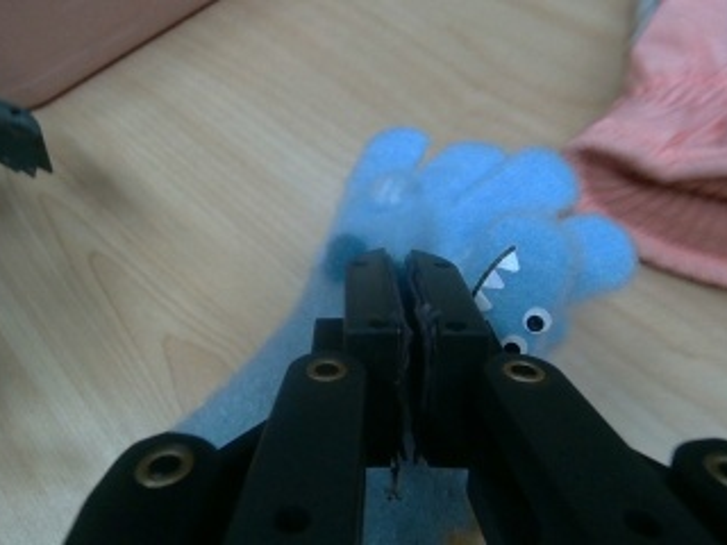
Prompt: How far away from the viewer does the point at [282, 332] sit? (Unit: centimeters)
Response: 19

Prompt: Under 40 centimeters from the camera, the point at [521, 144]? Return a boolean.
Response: True

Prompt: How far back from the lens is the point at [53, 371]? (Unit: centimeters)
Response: 19

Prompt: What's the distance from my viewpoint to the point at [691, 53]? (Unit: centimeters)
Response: 20

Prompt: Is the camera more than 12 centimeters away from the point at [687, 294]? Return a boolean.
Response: True

